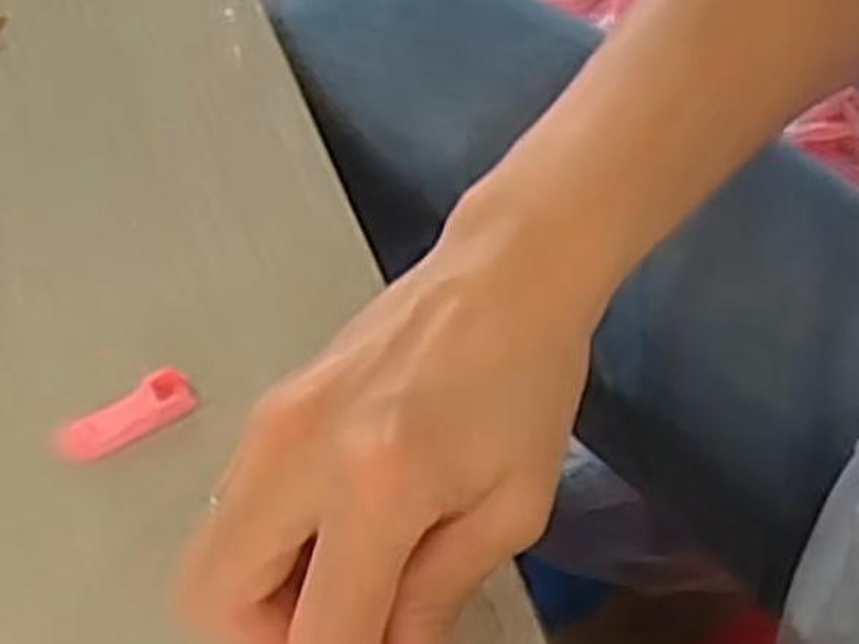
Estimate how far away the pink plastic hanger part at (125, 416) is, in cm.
31.4
